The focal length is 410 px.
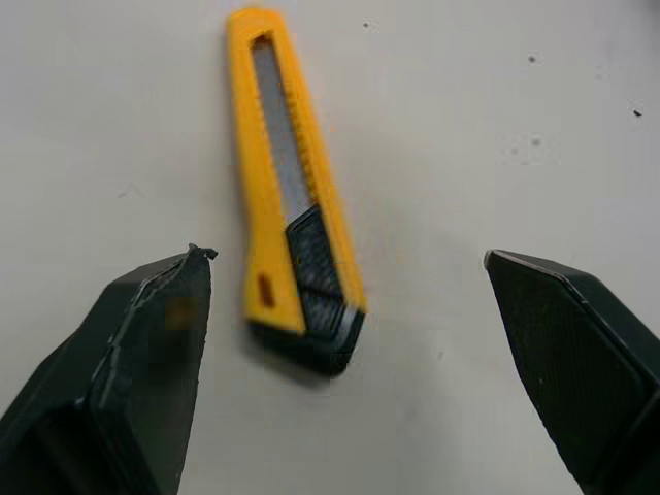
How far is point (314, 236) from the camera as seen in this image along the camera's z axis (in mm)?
134

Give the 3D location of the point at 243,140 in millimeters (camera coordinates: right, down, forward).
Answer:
(-32, -39, 148)

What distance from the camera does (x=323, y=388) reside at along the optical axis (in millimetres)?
126

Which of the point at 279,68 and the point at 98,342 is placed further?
the point at 279,68

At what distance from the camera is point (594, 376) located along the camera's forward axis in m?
0.063

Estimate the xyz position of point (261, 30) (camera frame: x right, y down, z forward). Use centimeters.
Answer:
(-2.9, -9.2, 17.1)

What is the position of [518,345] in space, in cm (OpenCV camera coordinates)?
(4.1, 2.1, 8.7)

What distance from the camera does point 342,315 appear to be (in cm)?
12.4

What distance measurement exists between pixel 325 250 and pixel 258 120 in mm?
58

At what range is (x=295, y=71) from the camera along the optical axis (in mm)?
163

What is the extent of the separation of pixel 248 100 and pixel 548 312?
12.8 centimetres

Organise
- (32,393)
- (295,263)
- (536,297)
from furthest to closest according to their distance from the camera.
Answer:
1. (295,263)
2. (536,297)
3. (32,393)

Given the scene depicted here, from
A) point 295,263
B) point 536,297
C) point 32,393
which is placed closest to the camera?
point 32,393

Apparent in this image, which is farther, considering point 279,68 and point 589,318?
point 279,68

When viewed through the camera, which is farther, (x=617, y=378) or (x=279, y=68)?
(x=279, y=68)

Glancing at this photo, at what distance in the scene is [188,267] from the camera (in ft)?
0.277

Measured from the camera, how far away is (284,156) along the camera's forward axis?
0.485ft

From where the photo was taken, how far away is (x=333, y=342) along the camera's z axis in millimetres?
121

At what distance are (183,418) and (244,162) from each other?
94 mm

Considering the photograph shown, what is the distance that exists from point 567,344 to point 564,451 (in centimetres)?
2.0

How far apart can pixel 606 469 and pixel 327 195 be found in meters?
0.105

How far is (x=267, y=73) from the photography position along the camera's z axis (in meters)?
0.165

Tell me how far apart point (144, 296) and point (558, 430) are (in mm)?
77
